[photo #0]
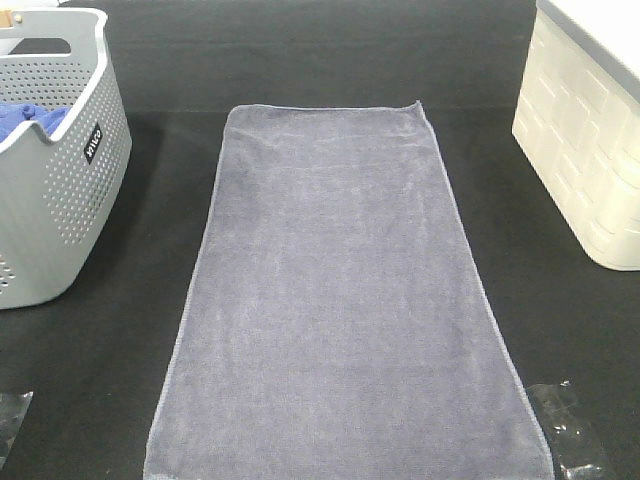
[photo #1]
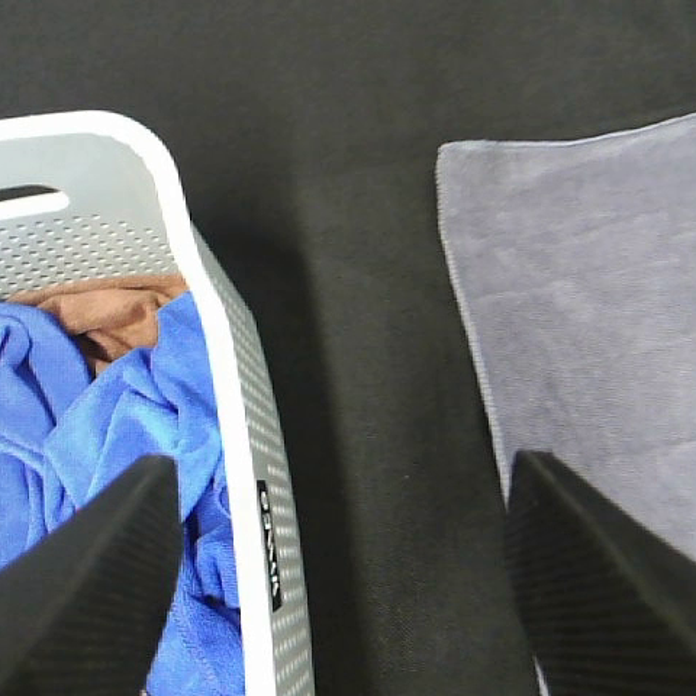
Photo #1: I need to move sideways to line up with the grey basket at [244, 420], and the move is 3.9 cm to the left.
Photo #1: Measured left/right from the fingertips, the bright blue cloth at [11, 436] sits 17.6 cm to the left.
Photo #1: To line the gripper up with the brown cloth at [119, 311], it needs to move 13.2 cm to the left.
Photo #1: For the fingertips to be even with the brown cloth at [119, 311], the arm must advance 31.5 cm.
